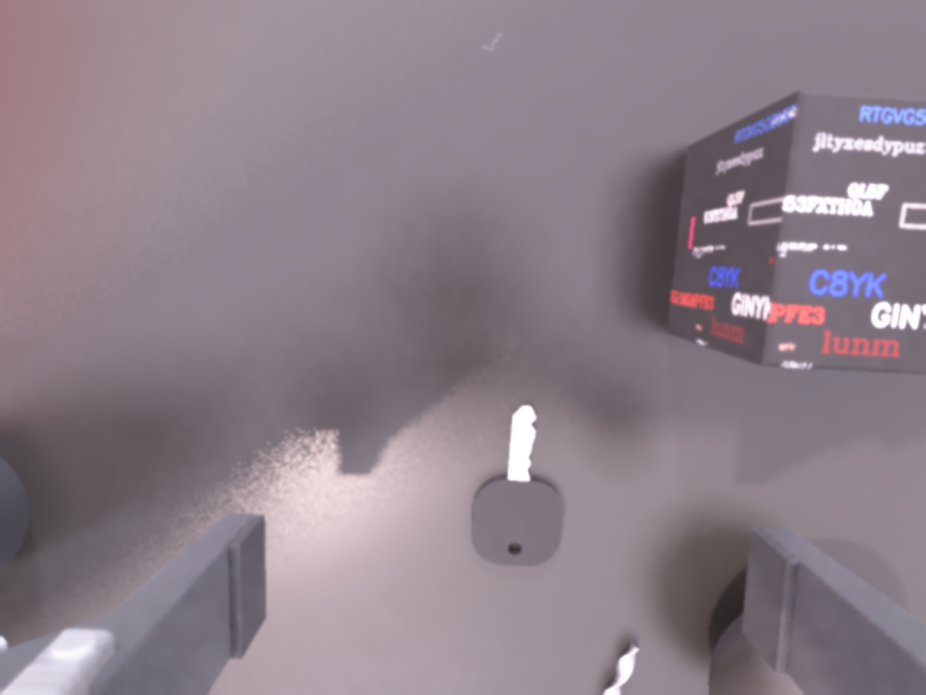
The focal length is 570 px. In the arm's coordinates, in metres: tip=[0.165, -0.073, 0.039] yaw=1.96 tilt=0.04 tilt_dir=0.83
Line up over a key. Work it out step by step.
Key: pixel (517, 507)
Where the gripper would land: (492, 488)
Error right in the image ≈ 0.008 m
Error up in the image ≈ -0.005 m
Image right, in the arm's axes = (cos(yaw), sin(yaw)) = (cos(1.96), sin(1.96)) = (-0.379, 0.925)
Image up, in the arm's axes = (-sin(yaw), cos(yaw)) = (-0.925, -0.379)
Move = error right · image right + error up · image up = 0.008 · (-0.379, 0.925) + (-0.005) · (-0.925, -0.379) = (0.002, 0.009) m
Goal = tip + move = (0.165, -0.073) + (0.002, 0.009) = (0.167, -0.064) m
Length of the move = √(0.002² + 0.009²) = 0.009 m
Lined up before moving (within 0.02 m)? 0.009 < 0.02, so yes
